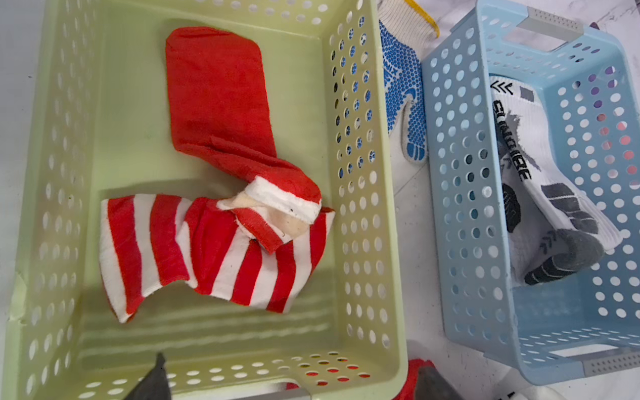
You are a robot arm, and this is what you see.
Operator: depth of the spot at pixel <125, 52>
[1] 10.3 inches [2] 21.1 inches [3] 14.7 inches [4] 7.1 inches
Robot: [1] 10.3 inches
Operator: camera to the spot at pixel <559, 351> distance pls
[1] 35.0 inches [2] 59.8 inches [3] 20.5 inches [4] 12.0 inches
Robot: [4] 12.0 inches
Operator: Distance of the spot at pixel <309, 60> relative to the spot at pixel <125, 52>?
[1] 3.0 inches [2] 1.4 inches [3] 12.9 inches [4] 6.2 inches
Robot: [4] 6.2 inches
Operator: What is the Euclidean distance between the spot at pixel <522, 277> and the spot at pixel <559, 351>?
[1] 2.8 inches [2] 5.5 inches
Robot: [1] 2.8 inches
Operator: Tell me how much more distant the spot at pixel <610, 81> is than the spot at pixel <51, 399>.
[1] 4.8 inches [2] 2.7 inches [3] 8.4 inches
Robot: [3] 8.4 inches
